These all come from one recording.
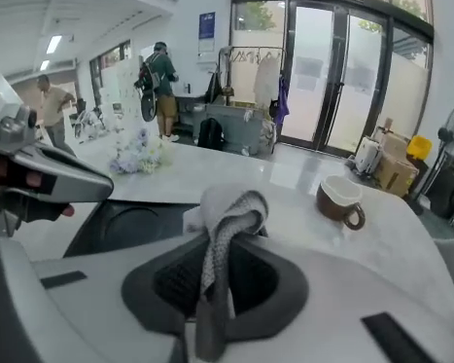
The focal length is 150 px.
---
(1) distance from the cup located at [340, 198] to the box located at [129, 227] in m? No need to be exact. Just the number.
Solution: 0.4
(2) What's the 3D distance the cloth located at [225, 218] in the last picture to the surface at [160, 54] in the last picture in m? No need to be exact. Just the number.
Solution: 2.4
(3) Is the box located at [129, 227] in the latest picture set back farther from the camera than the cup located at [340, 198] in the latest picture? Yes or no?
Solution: no
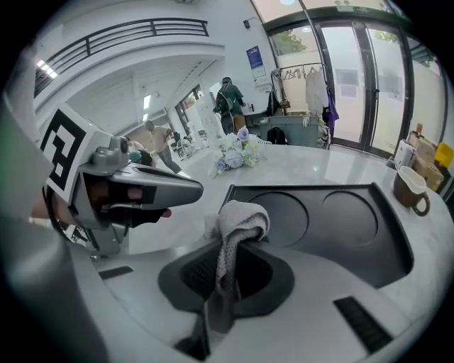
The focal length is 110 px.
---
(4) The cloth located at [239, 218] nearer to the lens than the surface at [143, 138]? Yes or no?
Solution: yes
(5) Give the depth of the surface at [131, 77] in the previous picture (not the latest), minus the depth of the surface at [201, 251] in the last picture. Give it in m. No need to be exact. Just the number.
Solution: 2.0
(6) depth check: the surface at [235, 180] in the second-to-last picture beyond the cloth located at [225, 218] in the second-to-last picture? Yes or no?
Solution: yes
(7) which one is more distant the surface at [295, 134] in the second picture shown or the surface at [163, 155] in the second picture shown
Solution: surface at [163, 155] in the second picture shown
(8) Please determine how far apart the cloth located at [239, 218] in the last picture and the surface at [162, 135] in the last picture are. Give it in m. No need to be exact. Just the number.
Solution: 3.0
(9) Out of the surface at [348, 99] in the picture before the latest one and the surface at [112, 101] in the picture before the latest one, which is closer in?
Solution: surface at [348, 99] in the picture before the latest one
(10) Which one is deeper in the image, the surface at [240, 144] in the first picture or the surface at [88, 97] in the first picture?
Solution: surface at [88, 97] in the first picture
